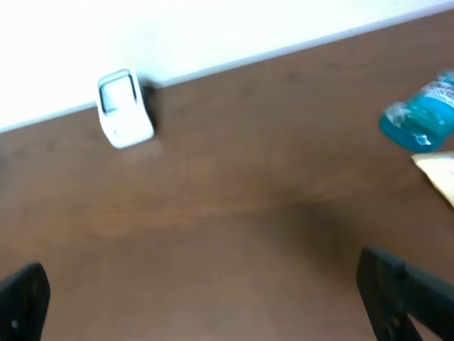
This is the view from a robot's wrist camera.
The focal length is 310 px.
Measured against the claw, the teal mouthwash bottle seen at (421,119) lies right.
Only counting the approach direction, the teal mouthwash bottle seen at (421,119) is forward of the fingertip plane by 32.3 cm.
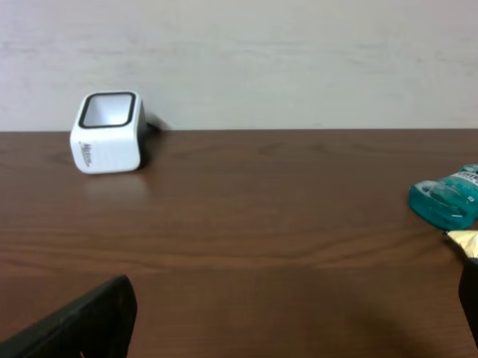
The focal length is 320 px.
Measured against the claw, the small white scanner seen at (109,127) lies left.
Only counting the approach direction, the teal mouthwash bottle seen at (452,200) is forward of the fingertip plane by 25.2 cm.
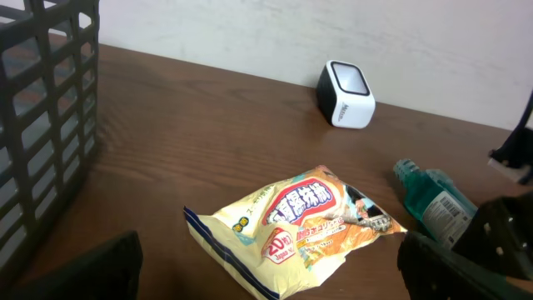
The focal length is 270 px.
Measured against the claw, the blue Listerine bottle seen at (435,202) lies right.
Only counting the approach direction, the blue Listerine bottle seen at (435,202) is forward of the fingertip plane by 20.3 cm.
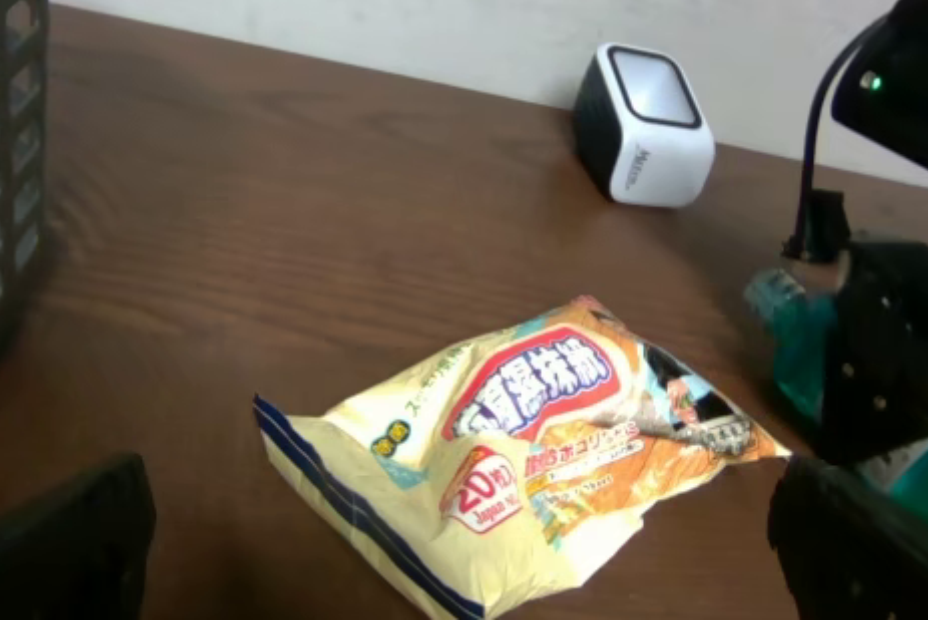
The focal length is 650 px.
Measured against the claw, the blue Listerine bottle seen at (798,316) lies right.
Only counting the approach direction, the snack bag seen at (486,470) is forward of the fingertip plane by 10.9 cm.
